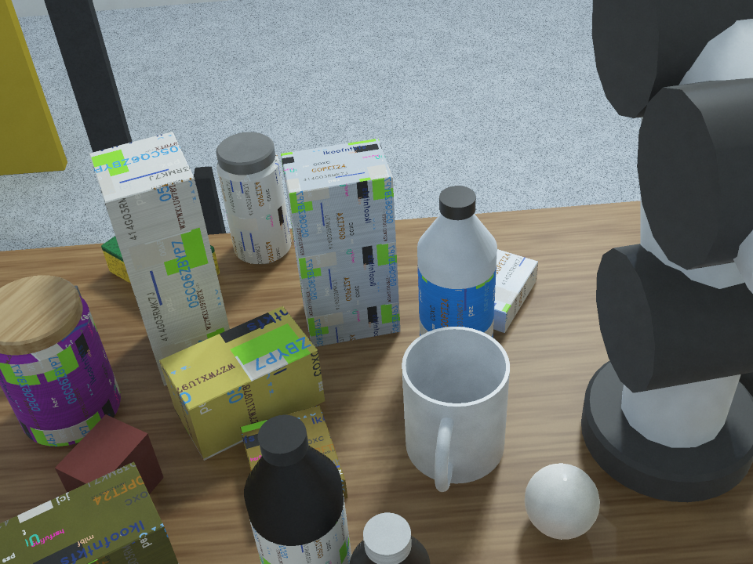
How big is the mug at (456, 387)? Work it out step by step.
True size ~ 12.9 cm
Opposite edges: (453, 326), (461, 483)
Apparent size = sqrt((461 - 453)**2 + (483 - 326)**2) = 157 px
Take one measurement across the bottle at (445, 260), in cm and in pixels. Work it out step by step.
True size ~ 6.6 cm
Opposite edges: (417, 260), (495, 262)
Apparent size = sqrt((495 - 417)**2 + (262 - 260)**2) = 78 px
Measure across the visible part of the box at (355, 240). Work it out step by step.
True size ~ 8.9 cm
Opposite edges: (295, 250), (395, 235)
Apparent size = sqrt((395 - 295)**2 + (250 - 235)**2) = 101 px
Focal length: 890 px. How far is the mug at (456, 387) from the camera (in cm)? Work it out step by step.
Distance from the camera = focal length * true size / apparent size = 890 * 12.9 / 157 = 73.1 cm
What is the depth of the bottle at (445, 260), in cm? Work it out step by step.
Distance from the camera = focal length * true size / apparent size = 890 * 6.6 / 78 = 75.3 cm
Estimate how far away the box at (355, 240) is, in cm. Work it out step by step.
Distance from the camera = focal length * true size / apparent size = 890 * 8.9 / 101 = 78.4 cm
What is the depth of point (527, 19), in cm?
328.2
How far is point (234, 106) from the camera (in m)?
2.936
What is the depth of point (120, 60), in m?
3.212
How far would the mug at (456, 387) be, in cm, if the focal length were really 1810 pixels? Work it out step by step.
Distance from the camera = focal length * true size / apparent size = 1810 * 12.9 / 157 = 148.7 cm
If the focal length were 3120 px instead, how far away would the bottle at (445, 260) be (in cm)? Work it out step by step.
Distance from the camera = focal length * true size / apparent size = 3120 * 6.6 / 78 = 264.0 cm
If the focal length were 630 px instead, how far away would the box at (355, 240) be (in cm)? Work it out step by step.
Distance from the camera = focal length * true size / apparent size = 630 * 8.9 / 101 = 55.5 cm
